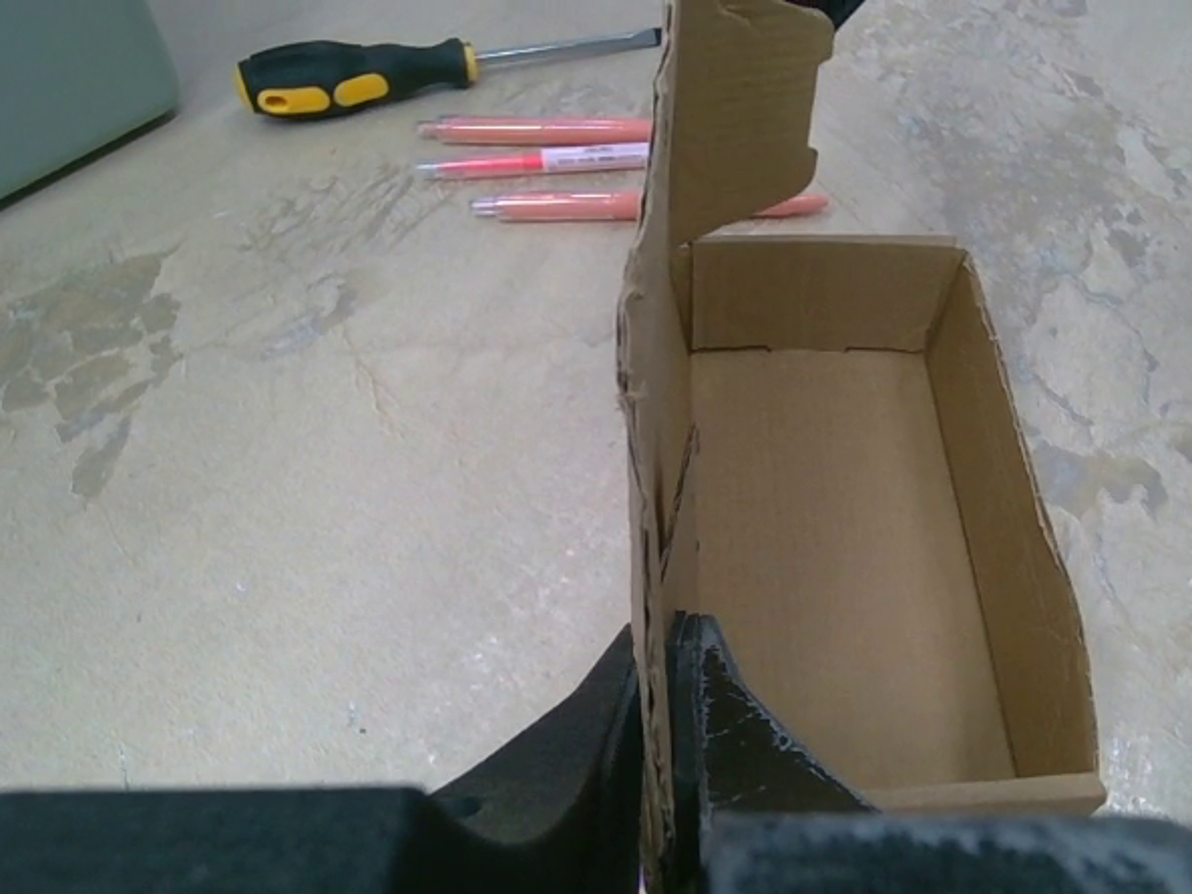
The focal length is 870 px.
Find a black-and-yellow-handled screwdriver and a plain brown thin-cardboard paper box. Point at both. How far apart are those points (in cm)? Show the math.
Black-and-yellow-handled screwdriver: at (324, 79), depth ≈ 37.3 cm
Plain brown thin-cardboard paper box: at (839, 521), depth ≈ 28.1 cm
Difference across the image ≈ 28.3 cm
Depth difference = 37.3 - 28.1 = 9.2 cm
Distance = √(difference across the image² + depth difference²) = √(28.3² + 9.2²) = 29.8 cm
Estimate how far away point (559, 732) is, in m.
0.10
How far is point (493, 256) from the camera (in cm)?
34.6
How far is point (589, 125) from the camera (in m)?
0.38
